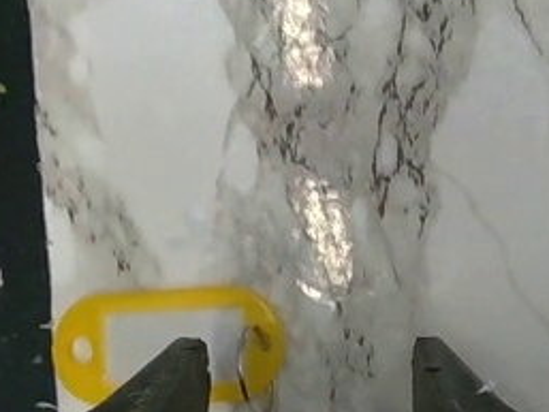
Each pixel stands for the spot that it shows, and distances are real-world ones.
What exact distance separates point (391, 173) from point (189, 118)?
0.042 meters

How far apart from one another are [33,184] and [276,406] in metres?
0.080

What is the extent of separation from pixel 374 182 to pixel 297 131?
0.059 feet

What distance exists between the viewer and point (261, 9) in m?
0.164

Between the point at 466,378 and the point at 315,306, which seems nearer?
the point at 466,378

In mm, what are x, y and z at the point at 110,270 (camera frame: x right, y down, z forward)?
(-33, 13, 171)

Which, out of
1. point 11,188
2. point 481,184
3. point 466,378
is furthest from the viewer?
point 11,188

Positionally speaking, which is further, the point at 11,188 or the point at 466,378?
the point at 11,188

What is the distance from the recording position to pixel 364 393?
0.154 meters

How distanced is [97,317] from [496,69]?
91 millimetres

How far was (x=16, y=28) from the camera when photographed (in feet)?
0.662

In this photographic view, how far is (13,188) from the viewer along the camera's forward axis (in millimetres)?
198

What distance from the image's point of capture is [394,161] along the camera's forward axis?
0.154m

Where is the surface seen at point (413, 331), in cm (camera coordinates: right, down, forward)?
(2.5, 2.3, 15.1)

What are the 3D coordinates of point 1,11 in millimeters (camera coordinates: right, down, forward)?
(-63, -45, 203)

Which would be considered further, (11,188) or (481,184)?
(11,188)

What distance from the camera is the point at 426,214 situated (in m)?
0.152

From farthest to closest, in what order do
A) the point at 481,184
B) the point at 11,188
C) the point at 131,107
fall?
the point at 11,188, the point at 131,107, the point at 481,184

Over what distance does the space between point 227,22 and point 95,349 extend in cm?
7.0

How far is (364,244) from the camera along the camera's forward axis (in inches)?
6.10

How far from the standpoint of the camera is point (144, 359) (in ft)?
0.550

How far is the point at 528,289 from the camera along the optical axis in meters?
0.145

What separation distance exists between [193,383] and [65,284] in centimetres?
5.3
